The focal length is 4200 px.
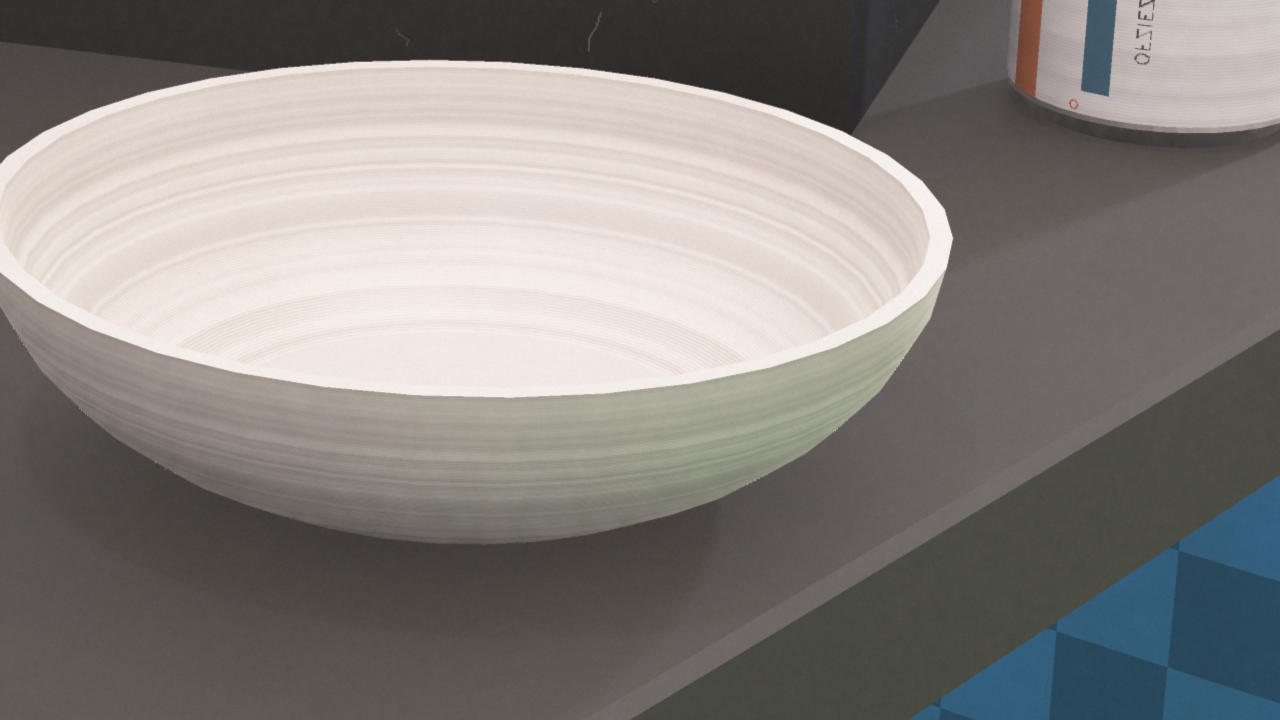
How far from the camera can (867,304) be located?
580 mm

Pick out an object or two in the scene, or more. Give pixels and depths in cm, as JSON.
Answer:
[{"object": "bowl", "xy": [464, 288], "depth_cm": 61.4}]

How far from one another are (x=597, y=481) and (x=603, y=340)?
0.090m

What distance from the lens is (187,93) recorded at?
1.990 ft

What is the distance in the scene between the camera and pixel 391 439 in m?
0.508

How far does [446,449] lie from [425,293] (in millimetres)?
107

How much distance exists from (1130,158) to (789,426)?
7.59 inches

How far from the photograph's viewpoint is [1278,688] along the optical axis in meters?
1.519

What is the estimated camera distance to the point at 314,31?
72.4 cm

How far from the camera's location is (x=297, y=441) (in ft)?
1.680

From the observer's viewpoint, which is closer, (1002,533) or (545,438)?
(545,438)

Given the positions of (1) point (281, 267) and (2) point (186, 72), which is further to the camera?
(2) point (186, 72)

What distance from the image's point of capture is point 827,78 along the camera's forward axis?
2.309 feet

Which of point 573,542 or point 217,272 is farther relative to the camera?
point 217,272

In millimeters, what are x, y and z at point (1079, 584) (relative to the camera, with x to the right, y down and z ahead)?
(63, 32, 604)

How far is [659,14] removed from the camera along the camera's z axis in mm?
707

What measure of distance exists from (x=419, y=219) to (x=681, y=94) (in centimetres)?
4.3

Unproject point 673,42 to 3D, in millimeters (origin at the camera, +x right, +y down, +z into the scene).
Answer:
(6, -53, 708)
